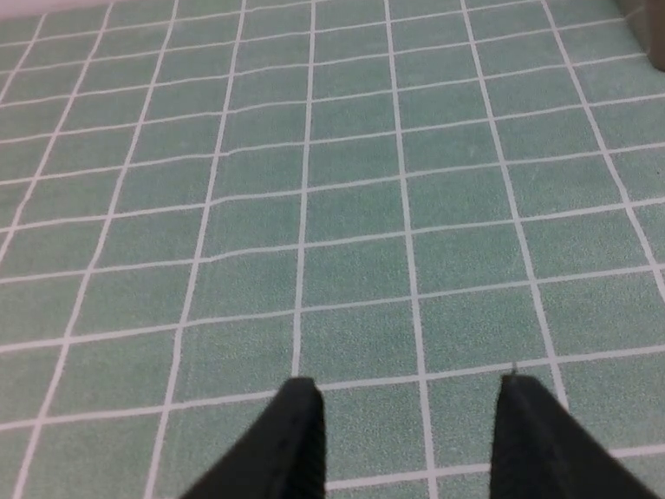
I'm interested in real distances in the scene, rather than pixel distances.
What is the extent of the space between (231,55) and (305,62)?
0.163ft

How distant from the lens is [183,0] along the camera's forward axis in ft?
1.803

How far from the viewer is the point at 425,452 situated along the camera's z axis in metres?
0.257

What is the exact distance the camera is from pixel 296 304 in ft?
1.043

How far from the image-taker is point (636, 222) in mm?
318

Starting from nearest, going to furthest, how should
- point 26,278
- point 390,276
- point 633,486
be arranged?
1. point 633,486
2. point 390,276
3. point 26,278

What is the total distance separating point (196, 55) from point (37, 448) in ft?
0.911

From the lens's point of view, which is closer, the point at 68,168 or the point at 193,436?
the point at 193,436

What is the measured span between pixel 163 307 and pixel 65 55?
0.848 feet

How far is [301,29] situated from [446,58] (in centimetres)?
10.4

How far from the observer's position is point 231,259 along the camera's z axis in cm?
34.5

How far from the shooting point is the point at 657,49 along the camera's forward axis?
0.385m

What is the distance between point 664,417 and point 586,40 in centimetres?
25.0

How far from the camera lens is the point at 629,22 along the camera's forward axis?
0.430 m

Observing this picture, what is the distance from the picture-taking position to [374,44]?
18.25 inches

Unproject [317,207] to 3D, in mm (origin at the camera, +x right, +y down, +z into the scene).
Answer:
(-7, -19, 361)

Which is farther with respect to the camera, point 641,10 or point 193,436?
point 641,10

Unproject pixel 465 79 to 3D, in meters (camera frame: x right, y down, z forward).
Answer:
(0.072, -0.093, 0.421)

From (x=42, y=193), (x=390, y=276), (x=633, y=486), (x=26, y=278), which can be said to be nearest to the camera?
(x=633, y=486)

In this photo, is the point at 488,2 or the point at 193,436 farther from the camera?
the point at 488,2

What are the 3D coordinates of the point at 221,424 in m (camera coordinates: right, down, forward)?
(-0.039, 0.062, 0.280)

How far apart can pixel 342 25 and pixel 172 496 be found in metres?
0.321

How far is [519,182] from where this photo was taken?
35.0 centimetres
